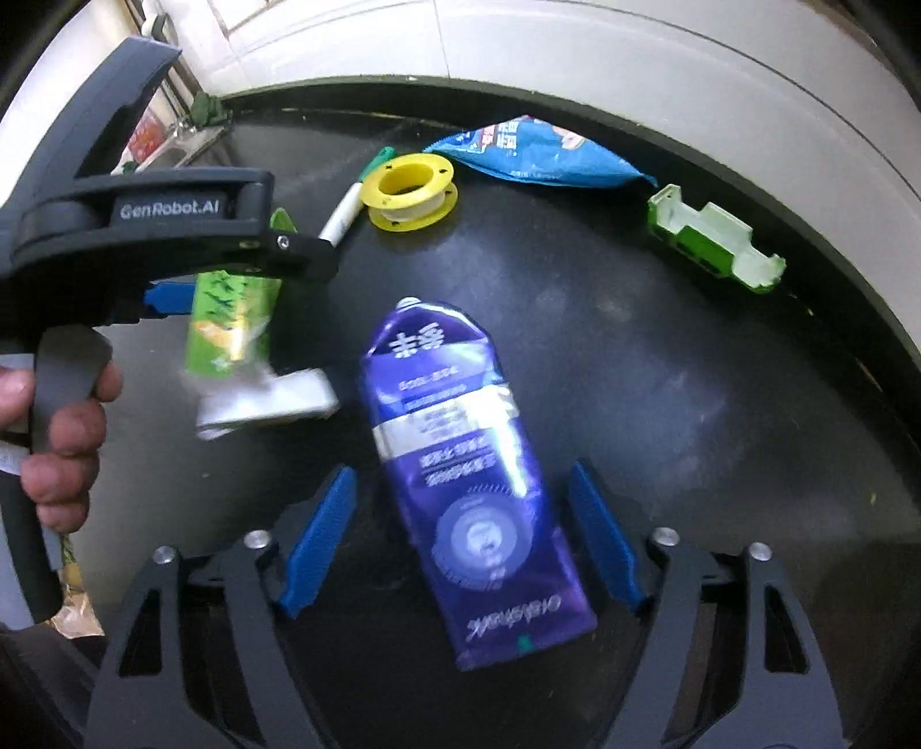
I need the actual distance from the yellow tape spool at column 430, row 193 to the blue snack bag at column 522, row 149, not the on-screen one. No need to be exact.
65 mm
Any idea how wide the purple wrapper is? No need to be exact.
48 mm
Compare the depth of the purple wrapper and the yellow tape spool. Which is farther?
The yellow tape spool
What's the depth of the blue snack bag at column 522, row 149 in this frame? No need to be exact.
174 mm
